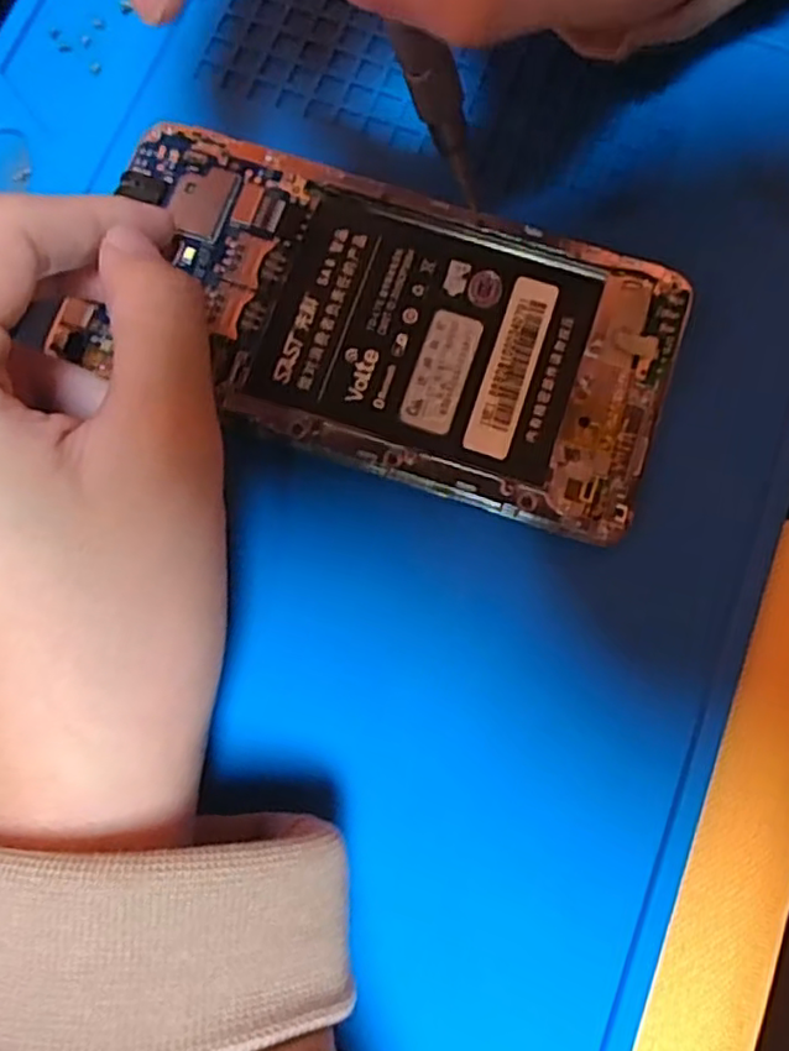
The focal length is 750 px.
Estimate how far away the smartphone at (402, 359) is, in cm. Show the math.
Opposite edges: (116, 190), (676, 356)
Real size parallel to the image plane ≈ 13.8 cm
Size in pixels = √((676 − 116)² + (356 − 190)²) = 584 px
Distance from the camera = focal length × real size / size in pixels = 750 × 13.8 / 584 = 17.7 cm
